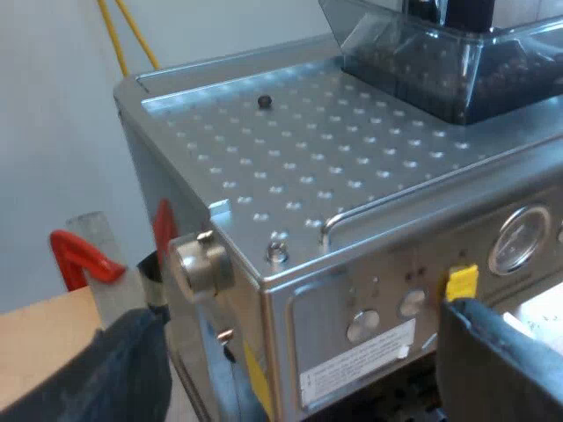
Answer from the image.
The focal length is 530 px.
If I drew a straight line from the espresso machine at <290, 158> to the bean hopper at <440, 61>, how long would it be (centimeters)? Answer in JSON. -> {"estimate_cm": 10.6}
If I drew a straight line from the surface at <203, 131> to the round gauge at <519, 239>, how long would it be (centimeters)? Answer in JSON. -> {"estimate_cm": 18.9}
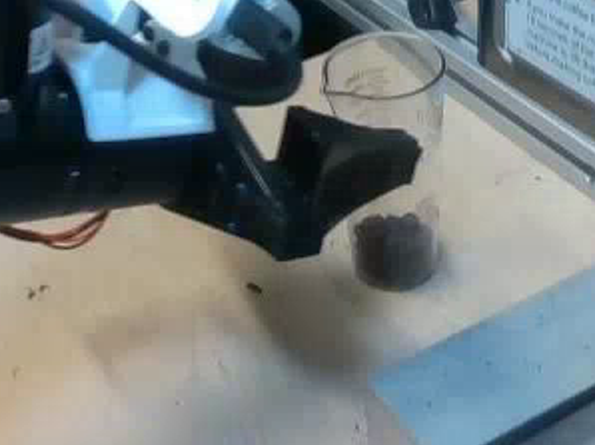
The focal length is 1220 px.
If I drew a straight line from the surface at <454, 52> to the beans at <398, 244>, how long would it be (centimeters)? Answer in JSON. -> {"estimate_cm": 16.2}
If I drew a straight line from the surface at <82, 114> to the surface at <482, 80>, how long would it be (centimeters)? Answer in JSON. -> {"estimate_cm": 30.5}
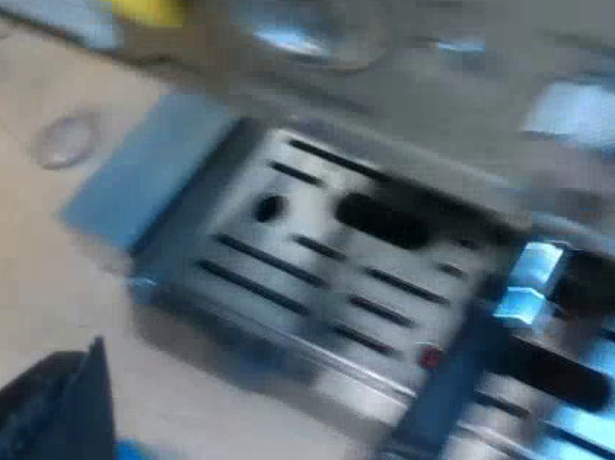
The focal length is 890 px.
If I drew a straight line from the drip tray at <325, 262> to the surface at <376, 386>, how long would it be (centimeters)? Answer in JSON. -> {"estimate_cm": 6.7}
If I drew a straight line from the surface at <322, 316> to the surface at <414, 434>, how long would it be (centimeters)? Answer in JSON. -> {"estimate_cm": 13.6}
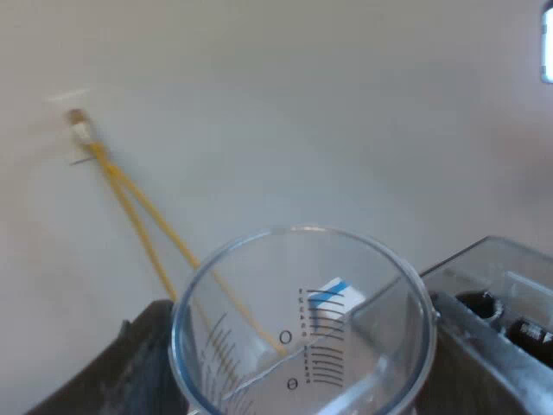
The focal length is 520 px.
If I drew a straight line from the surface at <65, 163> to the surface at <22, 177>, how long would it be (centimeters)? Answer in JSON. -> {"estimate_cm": 7.1}
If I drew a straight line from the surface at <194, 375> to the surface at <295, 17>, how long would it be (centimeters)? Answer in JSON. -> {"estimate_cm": 96.5}
